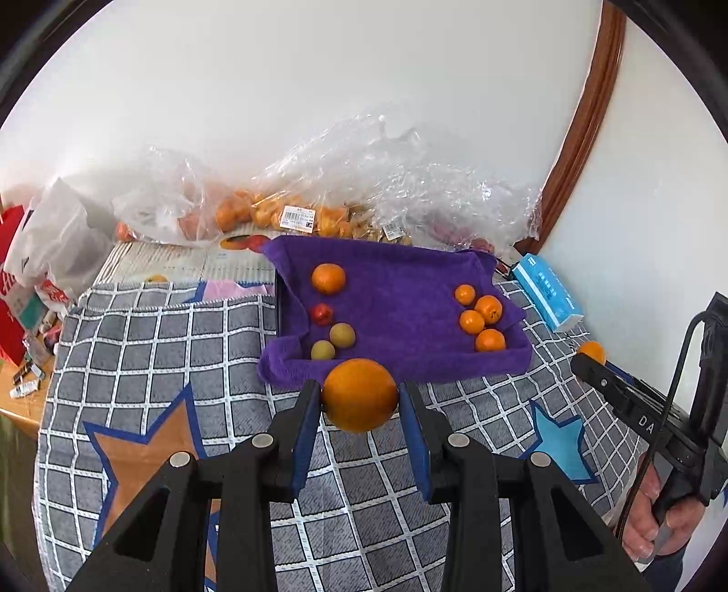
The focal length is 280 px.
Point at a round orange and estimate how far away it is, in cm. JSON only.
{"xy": [360, 391], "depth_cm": 11.1}
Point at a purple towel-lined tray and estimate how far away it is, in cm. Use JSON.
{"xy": [403, 311], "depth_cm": 36.2}
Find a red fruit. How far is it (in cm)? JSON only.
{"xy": [322, 313], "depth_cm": 30.2}
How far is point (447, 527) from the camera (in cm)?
18.5
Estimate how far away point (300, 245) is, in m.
0.366
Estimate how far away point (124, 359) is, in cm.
21.6
